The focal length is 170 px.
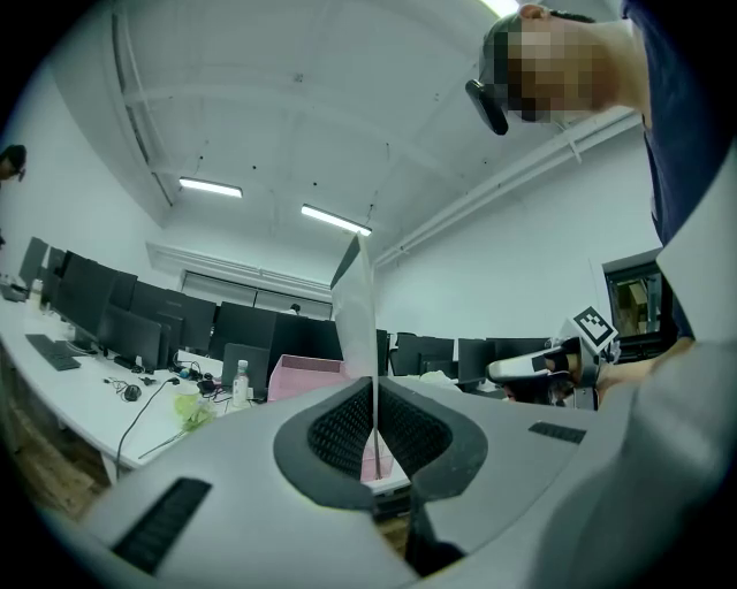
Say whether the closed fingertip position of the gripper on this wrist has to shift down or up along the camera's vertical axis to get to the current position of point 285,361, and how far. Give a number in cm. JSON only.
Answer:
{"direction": "down", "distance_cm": 19.8}

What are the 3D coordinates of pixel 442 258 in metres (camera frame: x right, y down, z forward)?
(1.221, -0.609, 2.743)

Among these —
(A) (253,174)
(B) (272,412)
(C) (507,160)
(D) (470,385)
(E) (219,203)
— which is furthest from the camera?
(E) (219,203)

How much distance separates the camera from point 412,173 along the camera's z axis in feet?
7.15

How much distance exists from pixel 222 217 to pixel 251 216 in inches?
24.05

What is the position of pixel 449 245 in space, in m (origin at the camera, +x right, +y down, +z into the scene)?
(1.315, -0.808, 2.651)

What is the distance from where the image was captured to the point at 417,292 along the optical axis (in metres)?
3.12

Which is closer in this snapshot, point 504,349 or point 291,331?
point 291,331

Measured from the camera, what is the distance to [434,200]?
2.62 meters

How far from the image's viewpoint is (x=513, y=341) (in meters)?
1.26

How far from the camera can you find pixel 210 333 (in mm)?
859

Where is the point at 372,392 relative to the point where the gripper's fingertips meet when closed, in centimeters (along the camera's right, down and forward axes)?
(-0.6, 0.6, -1.3)

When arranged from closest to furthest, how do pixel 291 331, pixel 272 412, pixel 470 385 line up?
pixel 272 412 → pixel 291 331 → pixel 470 385

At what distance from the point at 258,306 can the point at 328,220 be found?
2.34m

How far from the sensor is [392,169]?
217.8 centimetres

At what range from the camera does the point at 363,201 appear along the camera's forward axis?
9.370 ft

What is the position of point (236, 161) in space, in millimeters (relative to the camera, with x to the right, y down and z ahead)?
(-2079, -2088, 1913)

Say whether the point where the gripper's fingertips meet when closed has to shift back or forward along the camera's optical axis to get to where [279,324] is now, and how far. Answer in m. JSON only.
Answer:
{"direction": "forward", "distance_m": 0.550}

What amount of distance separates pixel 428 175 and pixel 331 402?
2896 millimetres

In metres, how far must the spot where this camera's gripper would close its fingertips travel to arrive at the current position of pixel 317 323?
0.67

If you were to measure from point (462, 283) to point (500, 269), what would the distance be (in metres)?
0.58

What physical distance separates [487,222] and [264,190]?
3631 mm

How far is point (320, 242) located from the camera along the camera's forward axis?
12.134ft

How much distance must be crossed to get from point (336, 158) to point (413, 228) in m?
2.00

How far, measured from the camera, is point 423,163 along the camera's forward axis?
1.96m

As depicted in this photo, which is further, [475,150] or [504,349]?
[475,150]

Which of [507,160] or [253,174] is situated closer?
[507,160]
